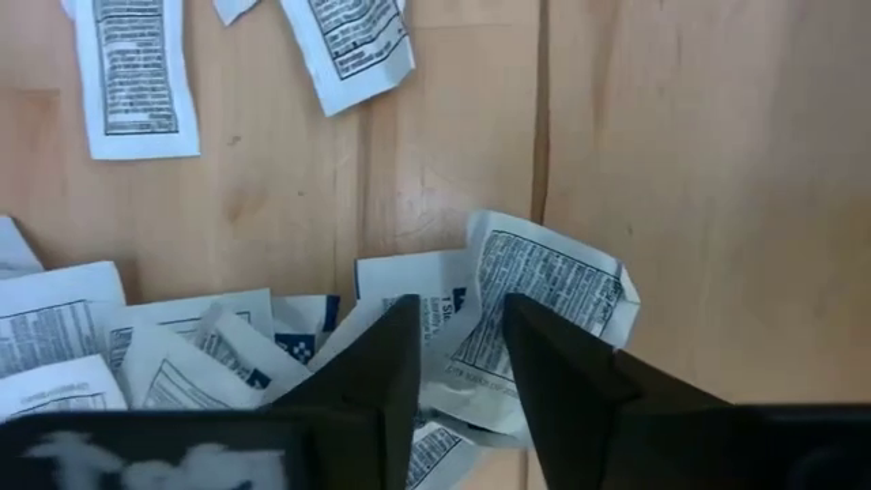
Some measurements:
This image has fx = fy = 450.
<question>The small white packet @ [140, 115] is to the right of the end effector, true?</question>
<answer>No.</answer>
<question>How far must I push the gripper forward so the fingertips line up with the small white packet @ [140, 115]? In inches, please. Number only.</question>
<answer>1.1</answer>
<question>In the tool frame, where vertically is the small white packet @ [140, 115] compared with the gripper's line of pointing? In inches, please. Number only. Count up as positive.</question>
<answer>1.8</answer>
